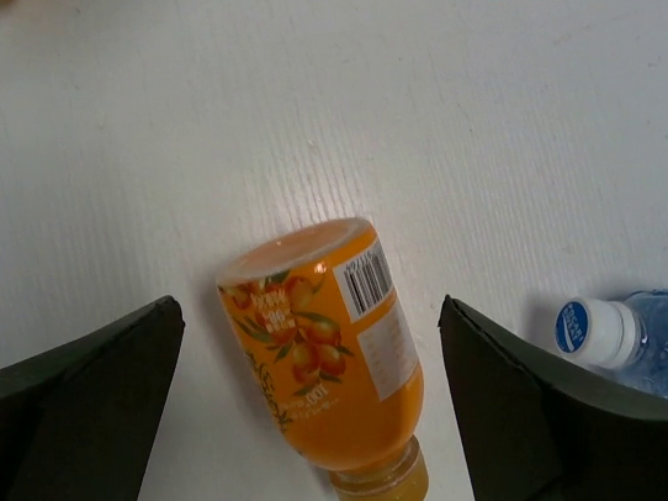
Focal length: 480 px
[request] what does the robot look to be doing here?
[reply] Lining up to grasp a bottle
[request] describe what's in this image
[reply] An orange bottle with fruit pictures and a barcode on its label sits between two dark gripper fingers over a pale surface, with part of a clear bluish bottle with a white cap at the right edge.
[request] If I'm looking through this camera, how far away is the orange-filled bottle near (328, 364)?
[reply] Looks like 152 millimeters.
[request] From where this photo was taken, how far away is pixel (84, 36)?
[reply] Depth: 218 millimeters.
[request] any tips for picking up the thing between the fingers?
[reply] Close the fingers evenly on its sides and don't squeeze too hard, so it doesn't slip or dent.
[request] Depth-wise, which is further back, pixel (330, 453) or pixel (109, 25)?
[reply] It's pixel (109, 25).
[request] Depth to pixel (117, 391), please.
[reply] 106 millimeters from the camera.
